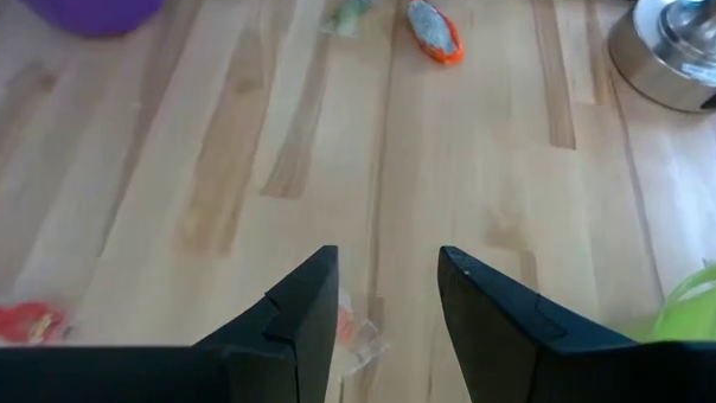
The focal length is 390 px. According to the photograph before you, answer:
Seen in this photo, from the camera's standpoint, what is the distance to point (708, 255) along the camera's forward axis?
0.29 m

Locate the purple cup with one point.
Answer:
[97,6]

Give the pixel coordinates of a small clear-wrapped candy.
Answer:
[355, 330]

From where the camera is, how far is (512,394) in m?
0.07

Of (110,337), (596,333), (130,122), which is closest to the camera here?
(596,333)

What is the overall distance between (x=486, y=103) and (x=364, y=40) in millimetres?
127

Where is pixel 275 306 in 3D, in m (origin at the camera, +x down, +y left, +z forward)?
(0.019, 0.015, 0.070)

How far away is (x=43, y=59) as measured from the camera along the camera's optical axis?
328mm

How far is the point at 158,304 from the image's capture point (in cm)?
25.2

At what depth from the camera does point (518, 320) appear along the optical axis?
67 mm

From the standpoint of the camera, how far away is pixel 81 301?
250 mm

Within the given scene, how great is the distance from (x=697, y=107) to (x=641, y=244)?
0.15 meters

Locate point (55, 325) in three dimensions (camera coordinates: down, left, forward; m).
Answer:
(0.077, 0.188, 0.238)

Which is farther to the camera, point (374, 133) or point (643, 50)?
point (643, 50)

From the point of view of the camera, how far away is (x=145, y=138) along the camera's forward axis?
30.3 centimetres

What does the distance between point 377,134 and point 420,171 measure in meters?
0.05

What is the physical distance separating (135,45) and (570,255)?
1.317 ft

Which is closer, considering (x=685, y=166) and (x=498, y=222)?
(x=498, y=222)

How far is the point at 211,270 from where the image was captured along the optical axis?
264 millimetres
